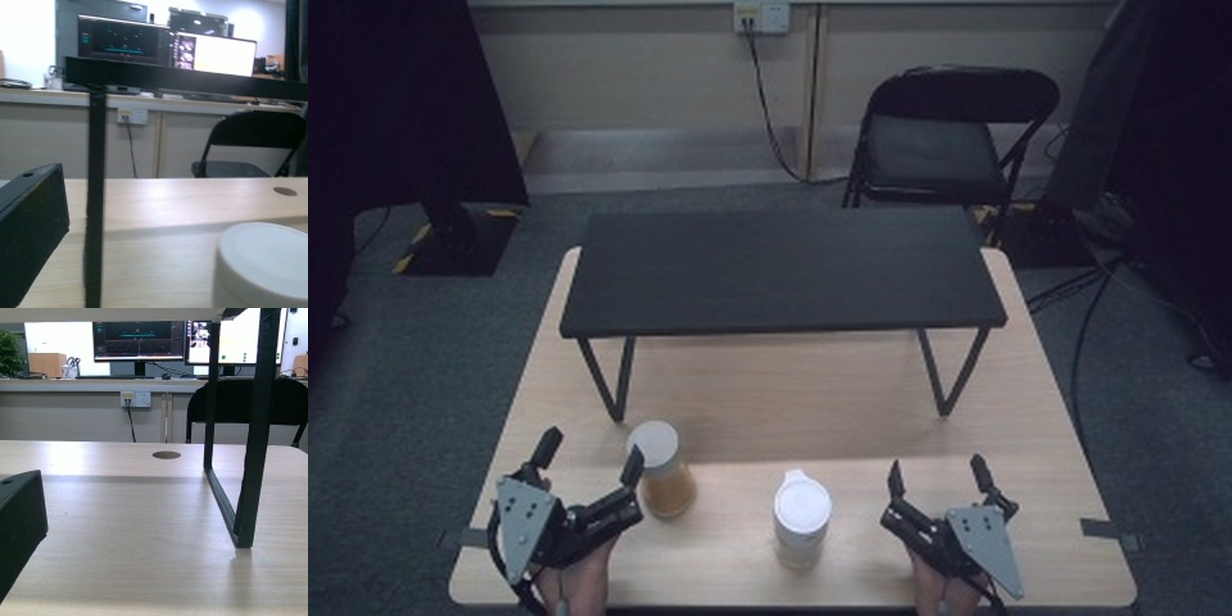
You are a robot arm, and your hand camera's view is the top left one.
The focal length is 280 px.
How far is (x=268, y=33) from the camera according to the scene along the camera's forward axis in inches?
144.89

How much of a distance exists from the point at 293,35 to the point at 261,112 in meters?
0.92

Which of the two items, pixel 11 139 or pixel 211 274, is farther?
pixel 11 139

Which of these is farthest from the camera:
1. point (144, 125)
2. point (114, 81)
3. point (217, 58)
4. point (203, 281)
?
point (217, 58)

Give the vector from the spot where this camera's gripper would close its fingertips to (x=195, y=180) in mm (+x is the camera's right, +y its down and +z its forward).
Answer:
(76, 52, 509)

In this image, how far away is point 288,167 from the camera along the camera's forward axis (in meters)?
1.32

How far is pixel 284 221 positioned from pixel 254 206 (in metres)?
0.06

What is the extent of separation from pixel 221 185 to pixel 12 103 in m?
1.24

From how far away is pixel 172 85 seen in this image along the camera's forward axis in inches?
9.64

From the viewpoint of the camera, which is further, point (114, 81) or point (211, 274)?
point (211, 274)

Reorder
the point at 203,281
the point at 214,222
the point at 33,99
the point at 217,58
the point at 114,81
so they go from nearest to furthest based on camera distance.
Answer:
1. the point at 114,81
2. the point at 203,281
3. the point at 214,222
4. the point at 33,99
5. the point at 217,58

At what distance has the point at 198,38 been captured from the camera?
1.80 meters

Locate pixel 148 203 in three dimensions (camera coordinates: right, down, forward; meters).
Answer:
(-0.009, 0.086, 0.486)

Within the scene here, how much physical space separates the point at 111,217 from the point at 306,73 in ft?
4.70

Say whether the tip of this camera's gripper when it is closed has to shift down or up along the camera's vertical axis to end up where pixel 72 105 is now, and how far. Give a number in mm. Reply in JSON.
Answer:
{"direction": "up", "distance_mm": 260}

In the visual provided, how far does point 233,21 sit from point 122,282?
3.89 m

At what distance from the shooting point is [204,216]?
0.45 m

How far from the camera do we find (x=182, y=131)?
66.74 inches

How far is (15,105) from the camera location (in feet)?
4.73

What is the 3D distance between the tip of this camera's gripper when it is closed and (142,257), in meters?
0.26

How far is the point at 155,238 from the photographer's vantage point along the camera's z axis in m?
0.38

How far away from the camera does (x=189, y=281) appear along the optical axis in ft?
0.99

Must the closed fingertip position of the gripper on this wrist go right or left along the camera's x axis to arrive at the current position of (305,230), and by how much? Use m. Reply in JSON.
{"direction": "right", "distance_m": 0.222}

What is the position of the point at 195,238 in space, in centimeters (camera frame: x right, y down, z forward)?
(5.9, 11.8, 38.8)

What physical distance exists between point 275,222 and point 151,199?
215mm

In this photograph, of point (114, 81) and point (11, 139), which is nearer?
point (114, 81)

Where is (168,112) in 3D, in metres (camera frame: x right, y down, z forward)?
(0.090, -0.245, 1.642)
